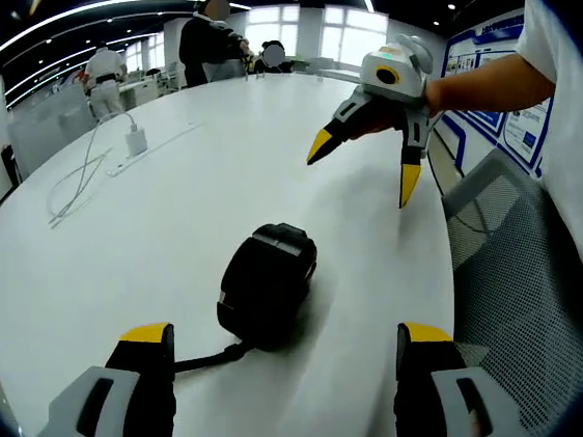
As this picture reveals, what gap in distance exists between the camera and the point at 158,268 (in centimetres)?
20.1

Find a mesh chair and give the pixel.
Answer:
[506,274]

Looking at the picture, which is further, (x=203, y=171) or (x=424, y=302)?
(x=203, y=171)

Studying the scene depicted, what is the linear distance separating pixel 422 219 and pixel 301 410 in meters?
0.299

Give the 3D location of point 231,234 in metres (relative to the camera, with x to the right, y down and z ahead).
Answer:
(-0.069, 0.018, 0.247)

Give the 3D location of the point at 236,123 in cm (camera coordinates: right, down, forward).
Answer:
(-14.5, -25.0, 52.4)

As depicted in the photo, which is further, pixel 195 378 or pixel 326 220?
pixel 326 220

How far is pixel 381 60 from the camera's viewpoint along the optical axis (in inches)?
6.75

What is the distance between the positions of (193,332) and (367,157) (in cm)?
43.0

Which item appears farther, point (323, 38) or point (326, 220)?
point (323, 38)

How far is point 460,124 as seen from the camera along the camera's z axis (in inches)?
90.97

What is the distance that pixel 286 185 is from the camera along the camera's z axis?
32.6cm

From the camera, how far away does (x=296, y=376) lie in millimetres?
140

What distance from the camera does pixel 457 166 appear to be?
242.8 centimetres

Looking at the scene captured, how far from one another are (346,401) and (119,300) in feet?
0.769

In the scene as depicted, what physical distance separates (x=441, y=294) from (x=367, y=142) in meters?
0.400

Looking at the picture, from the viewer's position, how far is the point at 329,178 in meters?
0.350

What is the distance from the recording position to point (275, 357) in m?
0.151
